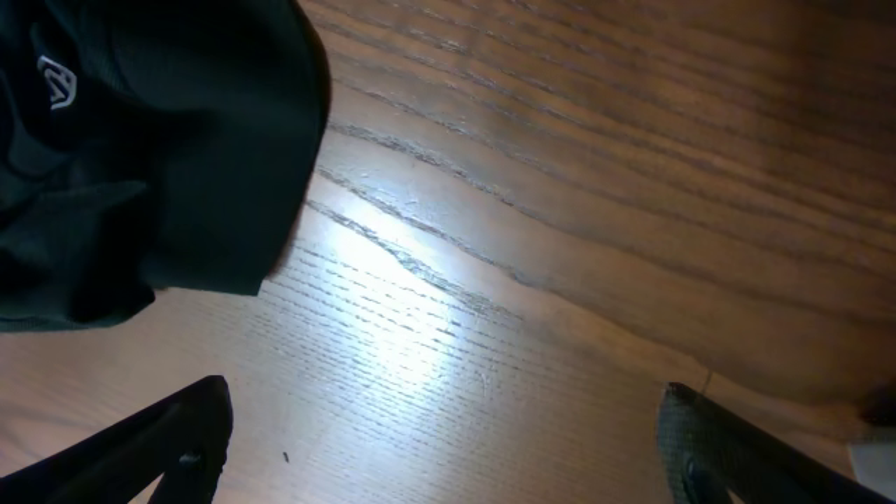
Input: In image space from the wrist cam, does the gripper go up or down toward the small white emblem? Answer in JSON.
Output: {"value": "up"}
Input: Would the gripper have to move left or right to meet the small white emblem? Answer in JSON.
Output: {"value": "left"}
Input: Distance from the jaw tips to the small white emblem along the approach axis? Report lengths in cm. No need to be exact. Answer in JSON.
Output: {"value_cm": 8}
